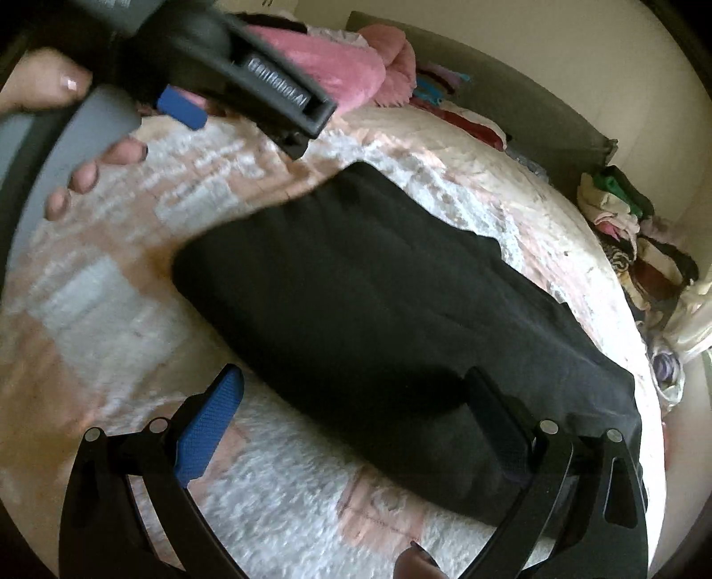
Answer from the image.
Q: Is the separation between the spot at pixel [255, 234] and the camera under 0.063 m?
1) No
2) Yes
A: 1
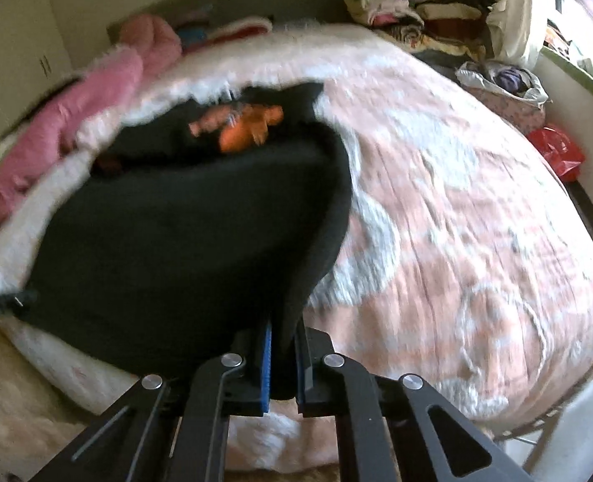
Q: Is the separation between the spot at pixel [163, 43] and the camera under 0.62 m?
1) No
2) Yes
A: 1
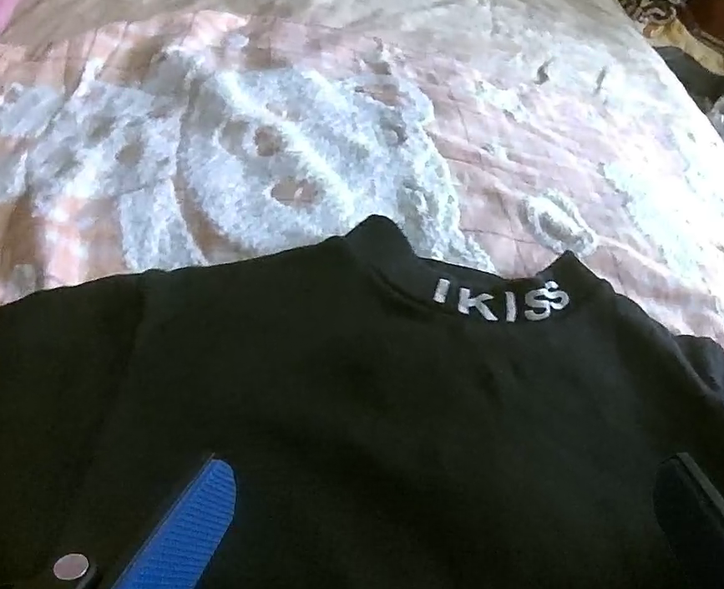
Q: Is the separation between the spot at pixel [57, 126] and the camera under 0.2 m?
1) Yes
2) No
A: 2
